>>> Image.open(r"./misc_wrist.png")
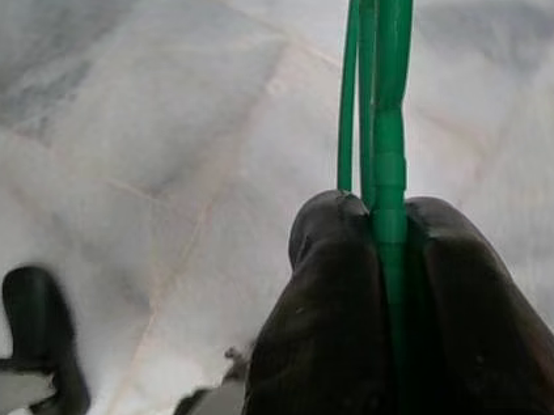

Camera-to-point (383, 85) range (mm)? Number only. 79
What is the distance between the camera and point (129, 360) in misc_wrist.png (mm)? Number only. 631
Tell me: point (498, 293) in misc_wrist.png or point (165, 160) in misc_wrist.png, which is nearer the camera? point (498, 293) in misc_wrist.png
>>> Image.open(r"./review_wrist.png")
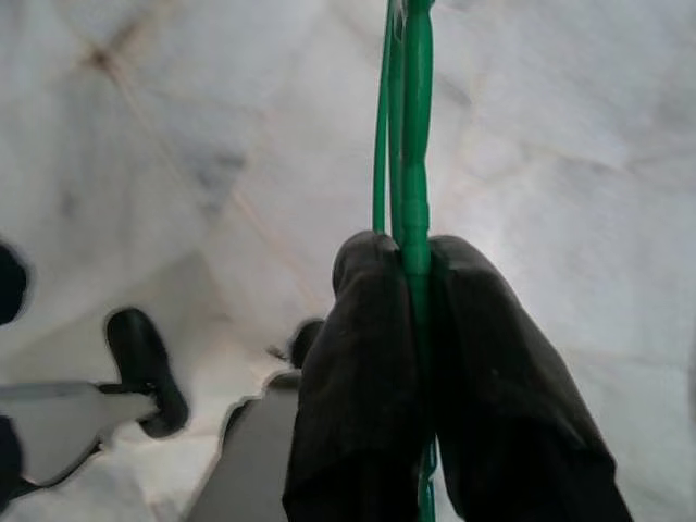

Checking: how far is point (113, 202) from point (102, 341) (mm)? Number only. 197
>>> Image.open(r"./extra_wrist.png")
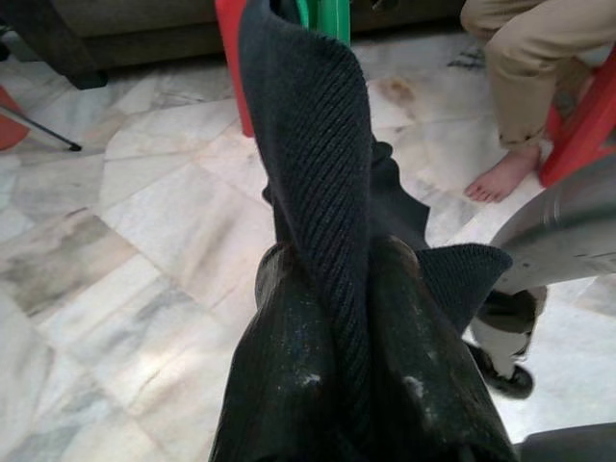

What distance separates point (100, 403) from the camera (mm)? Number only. 843
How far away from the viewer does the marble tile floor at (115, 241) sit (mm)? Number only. 1055
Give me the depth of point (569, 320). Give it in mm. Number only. 818
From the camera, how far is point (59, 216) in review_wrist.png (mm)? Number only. 601
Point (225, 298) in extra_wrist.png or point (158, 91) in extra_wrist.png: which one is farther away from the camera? point (158, 91) in extra_wrist.png
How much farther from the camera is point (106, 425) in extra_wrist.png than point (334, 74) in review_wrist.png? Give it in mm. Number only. 205
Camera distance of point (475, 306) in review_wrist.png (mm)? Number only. 66
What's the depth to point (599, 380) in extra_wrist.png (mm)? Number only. 743
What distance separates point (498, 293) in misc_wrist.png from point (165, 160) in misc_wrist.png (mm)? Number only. 591
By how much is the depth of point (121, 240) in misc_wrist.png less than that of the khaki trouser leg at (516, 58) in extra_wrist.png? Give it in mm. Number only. 100
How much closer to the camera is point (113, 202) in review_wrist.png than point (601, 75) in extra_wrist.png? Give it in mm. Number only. 216
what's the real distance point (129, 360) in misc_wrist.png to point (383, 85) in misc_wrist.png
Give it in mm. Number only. 617
